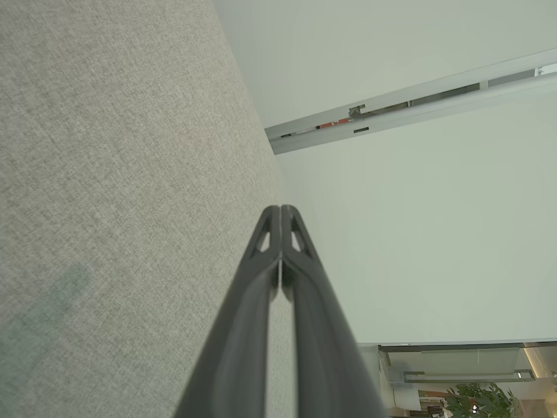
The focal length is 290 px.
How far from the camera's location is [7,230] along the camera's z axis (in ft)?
0.36

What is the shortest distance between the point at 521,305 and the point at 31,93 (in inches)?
50.81

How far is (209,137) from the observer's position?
0.25m

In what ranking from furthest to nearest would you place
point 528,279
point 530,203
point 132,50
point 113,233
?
point 528,279
point 530,203
point 132,50
point 113,233

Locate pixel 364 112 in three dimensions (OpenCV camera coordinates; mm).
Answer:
(199, -223, 654)

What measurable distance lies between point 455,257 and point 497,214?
0.18 meters

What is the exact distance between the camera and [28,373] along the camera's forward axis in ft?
0.37

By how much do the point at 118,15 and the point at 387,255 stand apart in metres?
0.89

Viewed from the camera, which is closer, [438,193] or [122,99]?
[122,99]

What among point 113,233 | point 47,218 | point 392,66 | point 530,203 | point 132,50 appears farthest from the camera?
point 530,203

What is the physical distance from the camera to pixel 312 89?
633 mm

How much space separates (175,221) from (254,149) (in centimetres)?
17.7

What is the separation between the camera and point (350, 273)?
38.53 inches

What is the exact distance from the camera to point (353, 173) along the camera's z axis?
2.458 feet

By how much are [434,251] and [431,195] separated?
0.21m

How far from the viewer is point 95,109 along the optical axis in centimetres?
15.2

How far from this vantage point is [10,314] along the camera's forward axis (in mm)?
108

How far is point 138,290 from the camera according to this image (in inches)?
6.47

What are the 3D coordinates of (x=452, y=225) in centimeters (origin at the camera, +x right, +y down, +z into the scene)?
(48.6, 4.6, 80.3)

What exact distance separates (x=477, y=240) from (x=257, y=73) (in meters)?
0.75

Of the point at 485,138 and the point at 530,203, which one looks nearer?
the point at 485,138

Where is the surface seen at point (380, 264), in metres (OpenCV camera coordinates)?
(0.329, 0.175, 0.929)

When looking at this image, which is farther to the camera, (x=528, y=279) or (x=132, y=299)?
(x=528, y=279)
